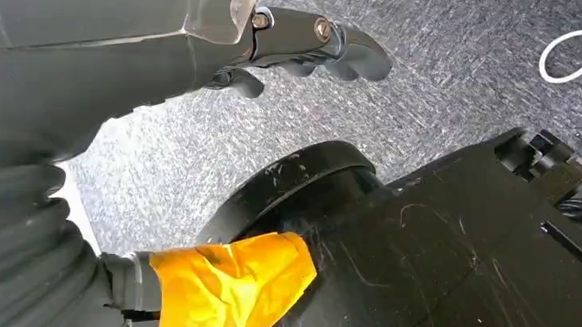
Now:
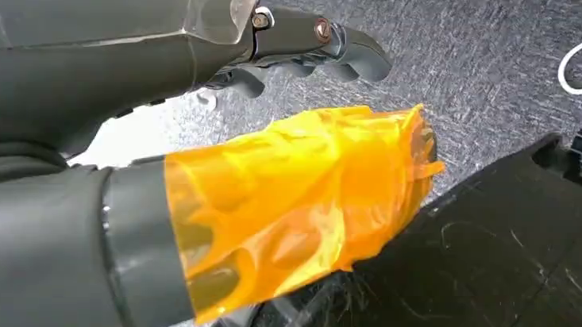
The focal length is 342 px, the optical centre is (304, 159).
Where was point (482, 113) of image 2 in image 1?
[461, 82]
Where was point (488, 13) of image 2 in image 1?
out of view
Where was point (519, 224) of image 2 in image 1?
[467, 213]
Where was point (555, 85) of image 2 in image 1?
[534, 69]
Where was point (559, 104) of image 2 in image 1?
[532, 88]
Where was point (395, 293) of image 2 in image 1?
[351, 260]
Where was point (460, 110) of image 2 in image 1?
[441, 75]
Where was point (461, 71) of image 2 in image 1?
[453, 35]
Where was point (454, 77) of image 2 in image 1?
[444, 40]
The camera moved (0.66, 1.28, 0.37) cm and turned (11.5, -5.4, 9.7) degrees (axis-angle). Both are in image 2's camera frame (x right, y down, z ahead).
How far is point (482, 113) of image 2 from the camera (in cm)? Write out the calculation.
Same point in image 1: (461, 82)
Lens distortion: small
Corrected for the turn = (461, 82) rotated by (-11.5, 5.4, -9.7) degrees = (486, 121)
Disparity in y = 121 − 113 = 8 px, too small to triangulate
Estimated depth ≈ 55.7 cm
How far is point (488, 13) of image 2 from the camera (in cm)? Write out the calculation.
Same point in image 1: out of view, so can't triangulate
Estimated depth ≈ 56.0 cm
